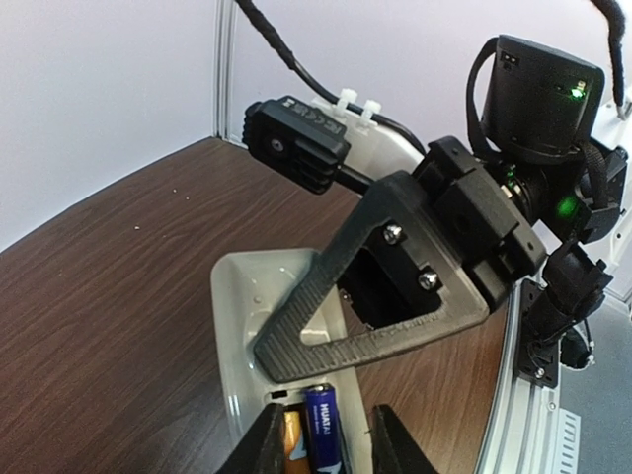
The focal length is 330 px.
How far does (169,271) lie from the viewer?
1.324 ft

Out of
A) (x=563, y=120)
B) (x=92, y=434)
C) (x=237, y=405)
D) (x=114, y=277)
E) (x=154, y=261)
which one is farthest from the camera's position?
(x=154, y=261)

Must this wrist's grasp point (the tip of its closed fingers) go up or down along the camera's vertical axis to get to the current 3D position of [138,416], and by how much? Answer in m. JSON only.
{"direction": "down", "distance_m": 0.109}

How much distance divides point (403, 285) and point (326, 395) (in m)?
0.050

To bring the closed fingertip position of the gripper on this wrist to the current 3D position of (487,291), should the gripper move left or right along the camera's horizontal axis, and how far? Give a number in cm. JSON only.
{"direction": "right", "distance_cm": 5.8}

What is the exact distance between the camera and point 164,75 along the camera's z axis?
57.4cm

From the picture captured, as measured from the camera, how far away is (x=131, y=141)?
0.575 meters

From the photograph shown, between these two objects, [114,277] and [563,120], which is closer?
[563,120]

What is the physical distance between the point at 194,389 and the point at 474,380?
1.014 ft

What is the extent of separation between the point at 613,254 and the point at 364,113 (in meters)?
0.334

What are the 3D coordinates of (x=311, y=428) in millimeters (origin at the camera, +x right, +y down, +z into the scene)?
(-4, 56, 92)

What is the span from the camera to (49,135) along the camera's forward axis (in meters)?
0.410

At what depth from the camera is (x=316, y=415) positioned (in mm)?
93

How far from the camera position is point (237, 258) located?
12.1cm

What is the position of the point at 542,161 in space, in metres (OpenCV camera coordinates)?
(0.112, -0.044, 0.142)

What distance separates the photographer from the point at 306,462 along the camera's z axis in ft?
0.298

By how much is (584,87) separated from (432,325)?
0.436 feet

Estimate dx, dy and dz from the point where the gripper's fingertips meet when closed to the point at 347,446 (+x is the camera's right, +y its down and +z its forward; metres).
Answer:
(0.006, 0.013, 0.003)

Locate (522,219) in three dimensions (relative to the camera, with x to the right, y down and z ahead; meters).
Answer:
(0.074, -0.010, 0.109)

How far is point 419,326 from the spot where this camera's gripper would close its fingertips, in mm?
42

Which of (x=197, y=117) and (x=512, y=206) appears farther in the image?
(x=197, y=117)

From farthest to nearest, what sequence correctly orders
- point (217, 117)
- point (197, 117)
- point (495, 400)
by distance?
point (217, 117)
point (197, 117)
point (495, 400)

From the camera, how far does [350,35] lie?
531 millimetres

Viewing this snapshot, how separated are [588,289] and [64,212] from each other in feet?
2.561

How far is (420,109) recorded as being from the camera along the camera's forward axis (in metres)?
0.546

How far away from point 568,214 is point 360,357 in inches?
6.66

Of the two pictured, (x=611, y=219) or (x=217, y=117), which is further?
(x=217, y=117)
